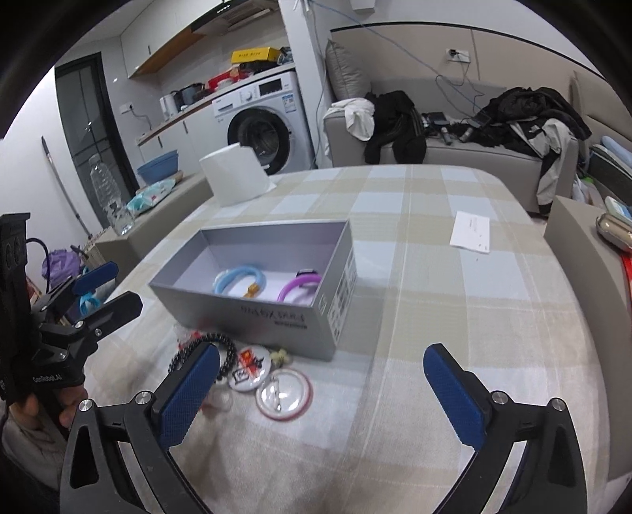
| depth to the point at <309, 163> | 1354 millimetres |
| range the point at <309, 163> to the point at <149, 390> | 1419 millimetres |
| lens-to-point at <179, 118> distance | 1357 millimetres |
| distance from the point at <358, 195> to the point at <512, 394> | 355 millimetres |
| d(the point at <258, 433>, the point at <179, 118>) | 2093 millimetres |
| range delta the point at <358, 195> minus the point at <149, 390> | 216 millimetres |
